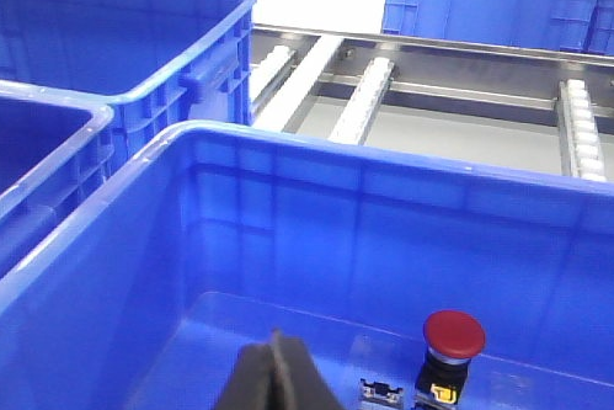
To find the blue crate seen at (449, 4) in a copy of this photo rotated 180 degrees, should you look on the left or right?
left
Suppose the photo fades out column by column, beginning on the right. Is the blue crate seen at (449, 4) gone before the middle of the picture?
yes
